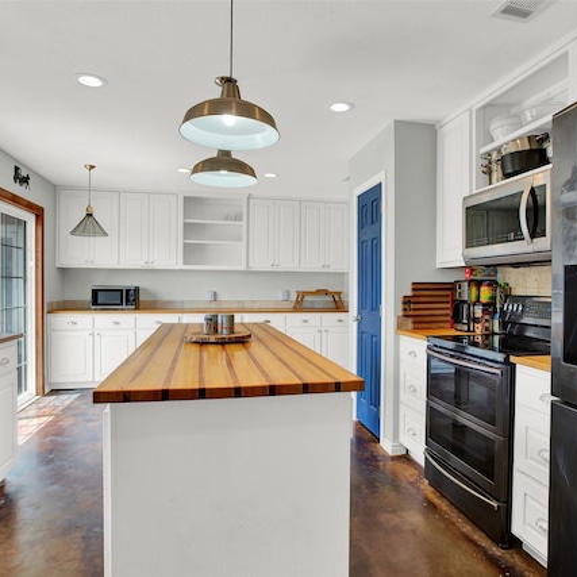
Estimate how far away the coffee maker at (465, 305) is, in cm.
311.9
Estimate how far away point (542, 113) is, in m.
2.344
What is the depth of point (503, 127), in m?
2.535
